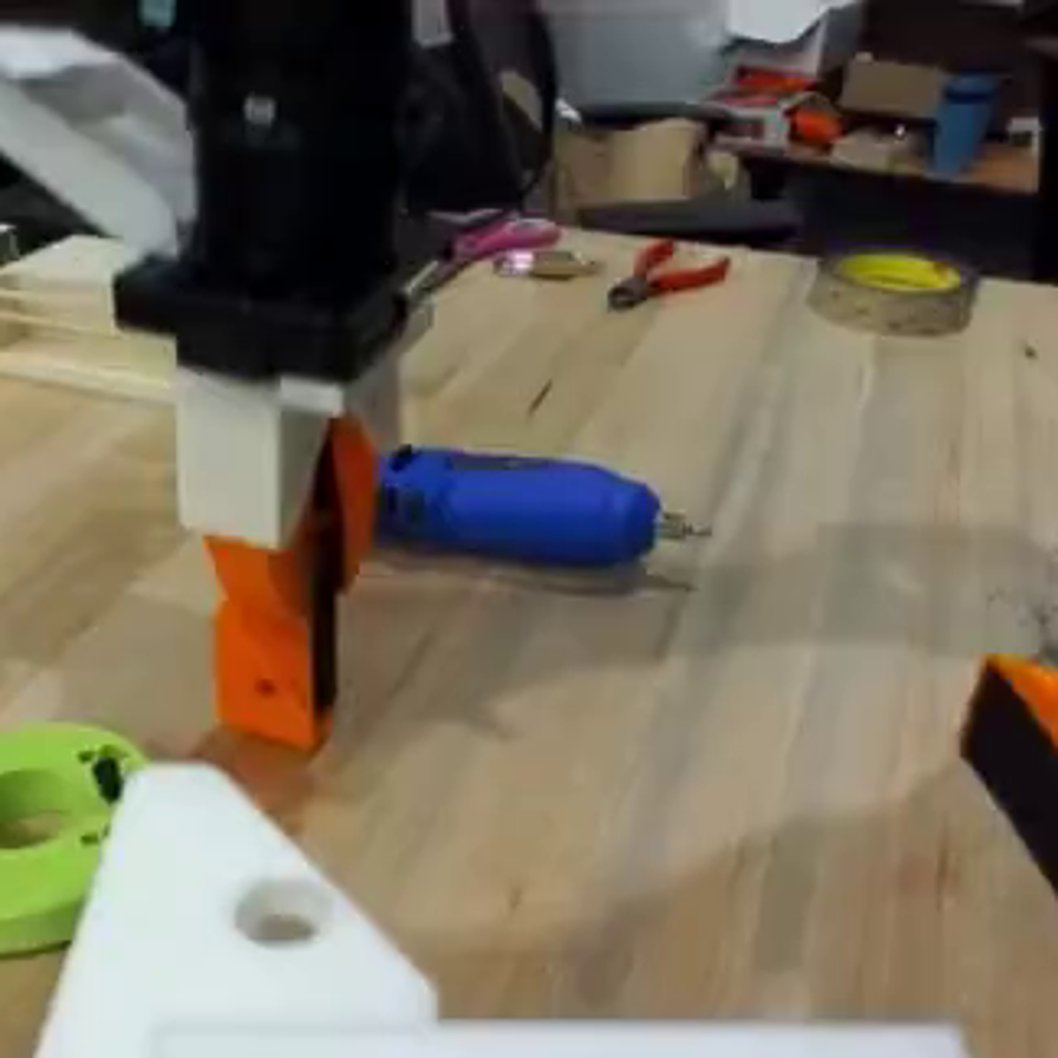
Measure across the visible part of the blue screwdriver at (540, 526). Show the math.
Real size ≈ 4.6 cm
Edges: (537, 564), (546, 460)
Size in pixels = √((546 − 537)² + (564 − 460)²) = 104 px
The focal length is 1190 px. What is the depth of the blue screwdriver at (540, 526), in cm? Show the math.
Depth = focal length × real size ÷ size in pixels = 1190 × 4.6 ÷ 104 = 52.6 cm
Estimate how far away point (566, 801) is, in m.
0.409
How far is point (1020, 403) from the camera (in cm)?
69.6
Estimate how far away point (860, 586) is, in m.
0.526
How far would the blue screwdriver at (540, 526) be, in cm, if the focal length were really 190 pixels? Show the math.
Depth = focal length × real size ÷ size in pixels = 190 × 4.6 ÷ 104 = 8.4 cm
